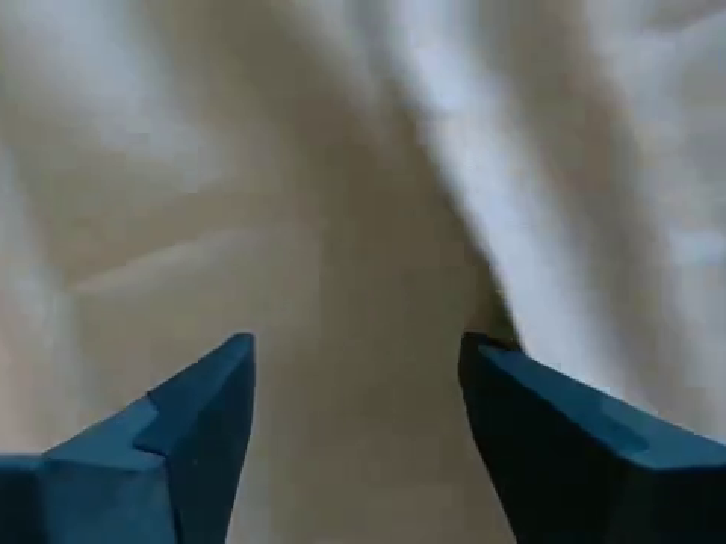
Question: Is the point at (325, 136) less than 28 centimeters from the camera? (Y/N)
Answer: Y

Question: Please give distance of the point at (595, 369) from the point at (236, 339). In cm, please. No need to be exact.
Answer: 9

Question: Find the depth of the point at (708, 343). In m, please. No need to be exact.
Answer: 0.13

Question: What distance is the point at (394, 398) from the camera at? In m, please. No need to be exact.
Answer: 0.13

